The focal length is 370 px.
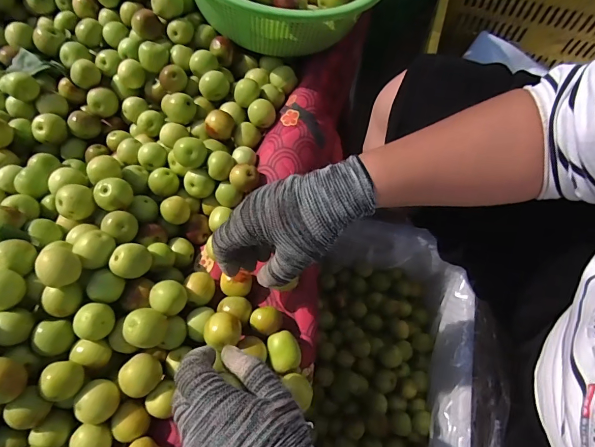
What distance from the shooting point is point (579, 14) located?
75.9cm

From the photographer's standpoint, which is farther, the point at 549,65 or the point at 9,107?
the point at 549,65

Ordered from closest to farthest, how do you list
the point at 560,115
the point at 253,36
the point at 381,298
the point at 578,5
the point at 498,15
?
the point at 560,115 < the point at 253,36 < the point at 381,298 < the point at 578,5 < the point at 498,15

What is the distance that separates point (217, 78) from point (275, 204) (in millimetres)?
228

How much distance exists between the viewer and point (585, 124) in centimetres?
25.9

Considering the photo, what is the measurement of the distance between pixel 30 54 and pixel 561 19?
97.3 cm

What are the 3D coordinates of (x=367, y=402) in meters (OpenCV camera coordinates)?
(0.109, 0.278, 0.576)

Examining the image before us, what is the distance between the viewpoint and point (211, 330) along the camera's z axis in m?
0.335

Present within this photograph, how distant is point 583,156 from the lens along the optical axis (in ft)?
0.878

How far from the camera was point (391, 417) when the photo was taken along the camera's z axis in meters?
0.572

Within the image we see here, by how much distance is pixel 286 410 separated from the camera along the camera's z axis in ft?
0.825

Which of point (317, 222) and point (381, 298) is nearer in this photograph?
point (317, 222)

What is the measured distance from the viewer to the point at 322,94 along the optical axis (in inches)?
18.21

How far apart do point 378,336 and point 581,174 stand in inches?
17.54

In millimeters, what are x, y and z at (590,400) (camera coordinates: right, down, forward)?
(184, 111, 232)

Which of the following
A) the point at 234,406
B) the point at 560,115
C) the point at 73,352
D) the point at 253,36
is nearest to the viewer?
the point at 234,406

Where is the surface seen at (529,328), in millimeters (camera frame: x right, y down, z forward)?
(271, 123, 432)

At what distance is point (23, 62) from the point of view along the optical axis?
1.523 ft

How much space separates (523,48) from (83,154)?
957 millimetres

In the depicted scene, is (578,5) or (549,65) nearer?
(578,5)

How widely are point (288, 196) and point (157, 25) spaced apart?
1.101ft

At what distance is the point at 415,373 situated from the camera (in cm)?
60.8

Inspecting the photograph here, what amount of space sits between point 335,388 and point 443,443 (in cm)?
17.4
